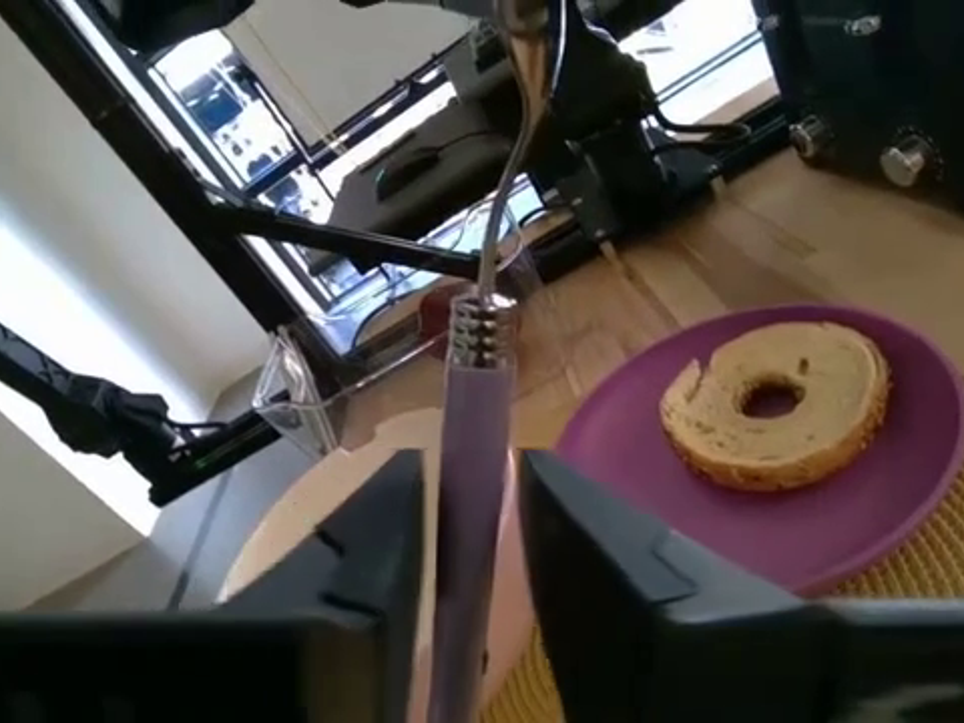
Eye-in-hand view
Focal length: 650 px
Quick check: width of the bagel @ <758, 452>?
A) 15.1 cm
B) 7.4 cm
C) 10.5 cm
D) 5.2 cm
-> C
